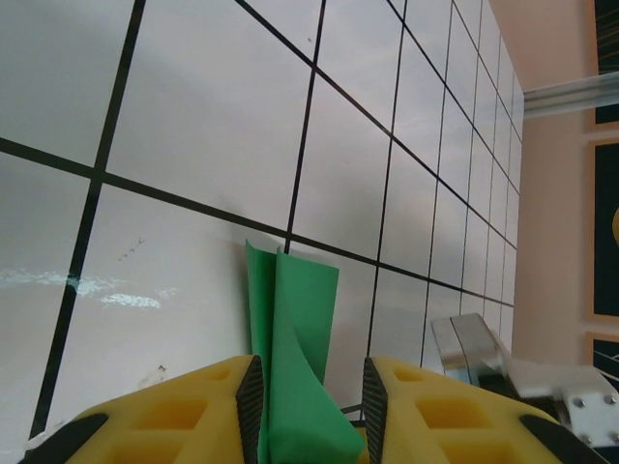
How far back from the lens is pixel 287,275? 20.2 centimetres
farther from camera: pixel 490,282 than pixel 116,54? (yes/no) yes
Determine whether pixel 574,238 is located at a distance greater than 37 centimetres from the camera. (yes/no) yes
